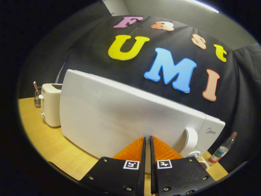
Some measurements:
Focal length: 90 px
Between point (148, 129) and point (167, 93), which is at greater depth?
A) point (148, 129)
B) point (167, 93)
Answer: B
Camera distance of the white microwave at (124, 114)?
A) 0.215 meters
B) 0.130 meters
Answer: B
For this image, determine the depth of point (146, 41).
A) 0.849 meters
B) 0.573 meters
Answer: B
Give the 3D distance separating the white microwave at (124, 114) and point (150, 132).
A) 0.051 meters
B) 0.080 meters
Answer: A
